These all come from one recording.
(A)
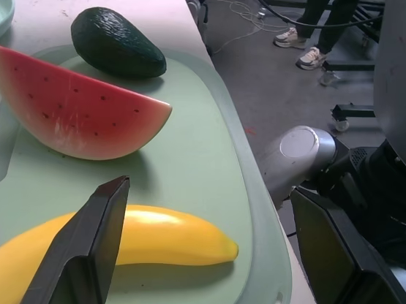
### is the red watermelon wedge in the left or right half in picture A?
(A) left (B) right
A

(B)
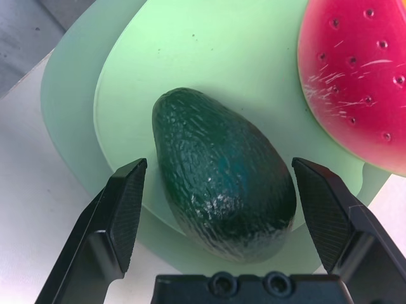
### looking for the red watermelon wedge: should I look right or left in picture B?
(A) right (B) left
A

